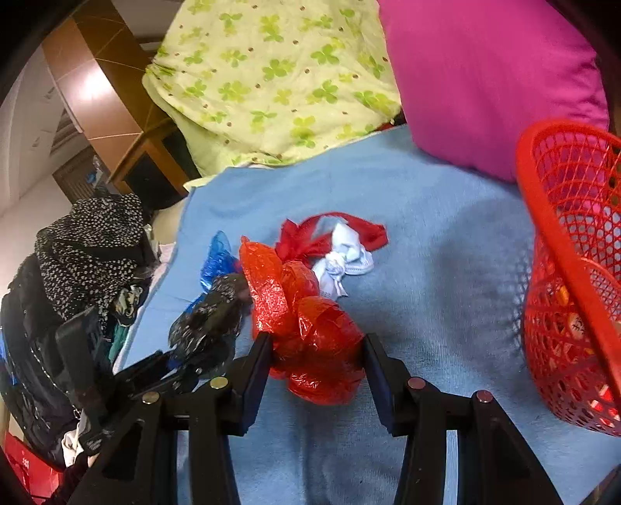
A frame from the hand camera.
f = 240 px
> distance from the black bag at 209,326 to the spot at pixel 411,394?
Roughly 0.183 metres
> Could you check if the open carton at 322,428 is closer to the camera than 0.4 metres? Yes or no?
There isn't an open carton in this view.
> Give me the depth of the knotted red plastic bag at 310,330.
Roughly 0.114 metres
